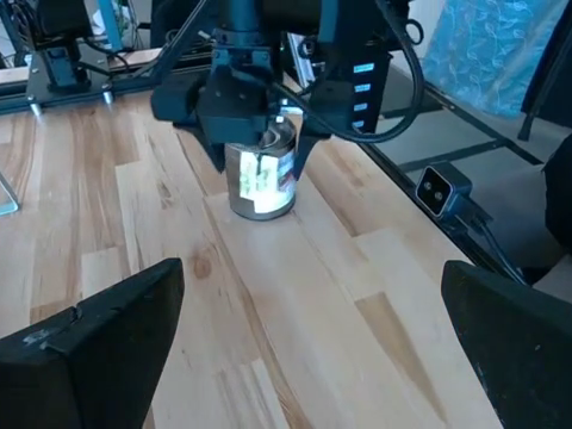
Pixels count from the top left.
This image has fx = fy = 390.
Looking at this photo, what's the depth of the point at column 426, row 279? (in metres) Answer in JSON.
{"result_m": 0.374}

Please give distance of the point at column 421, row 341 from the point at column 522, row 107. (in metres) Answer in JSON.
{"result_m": 2.552}

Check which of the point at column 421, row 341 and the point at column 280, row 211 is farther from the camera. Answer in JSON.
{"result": "point at column 280, row 211"}

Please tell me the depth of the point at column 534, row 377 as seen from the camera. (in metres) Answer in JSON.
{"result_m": 0.075}

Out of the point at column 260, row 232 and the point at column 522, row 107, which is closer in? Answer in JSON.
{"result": "point at column 260, row 232"}

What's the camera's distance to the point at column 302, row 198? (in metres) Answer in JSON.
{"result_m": 0.460}

